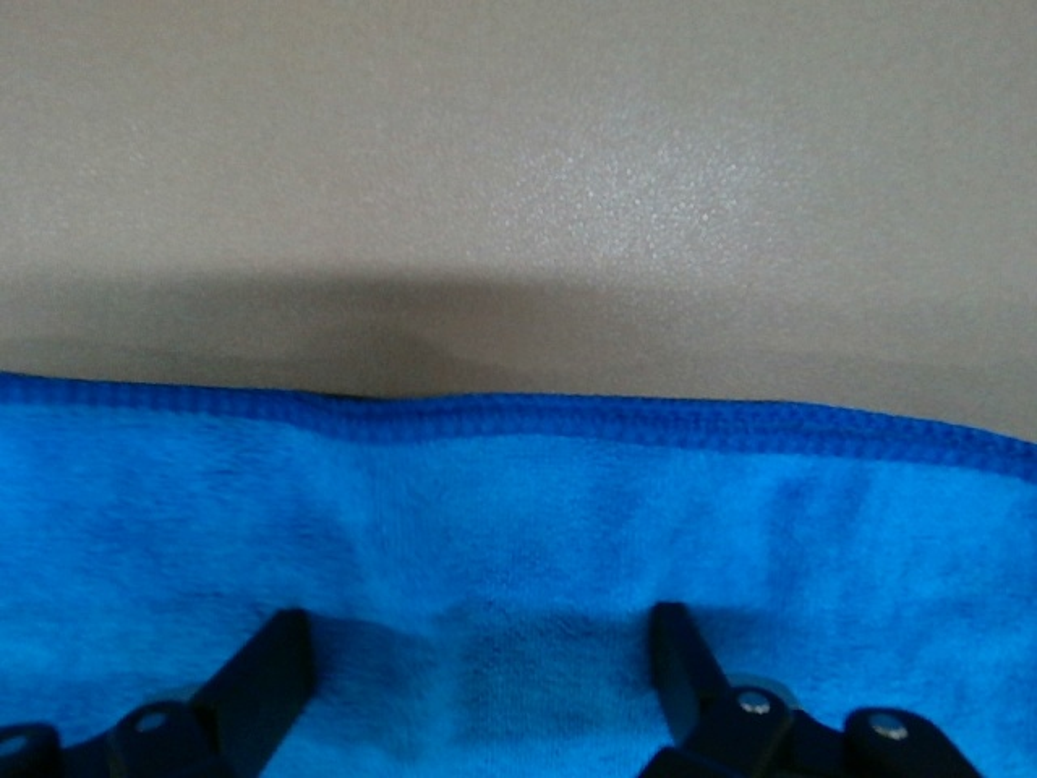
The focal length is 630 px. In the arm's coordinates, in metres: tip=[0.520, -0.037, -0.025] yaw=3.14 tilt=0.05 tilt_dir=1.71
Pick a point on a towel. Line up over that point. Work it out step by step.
Towel: at (480, 550)
Going straight down, the gripper lands at: (481, 619)
Error right in the image: about 0.002 m
Error up in the image: about 0.030 m
Image right, in the arm's axes = (cos(yaw), sin(yaw)) = (cos(3.14), sin(3.14)) = (-1.000, 0.002)
Image up, in the arm's axes = (-sin(yaw), cos(yaw)) = (-0.002, -1.000)
Move = error right * image right + error up * image up = 0.002 * (-1.000, 0.002) + 0.030 * (-0.002, -1.000) = (-0.002, -0.030) m
Target = tip + move = (0.520, -0.037) + (-0.002, -0.030) = (0.518, -0.067) m
Distance to move = sqrt((-0.002)^2 + (-0.030)^2) = 0.030 m
Lined up to begin with (within 0.02 m)? 0.030 >= 0.02, so no
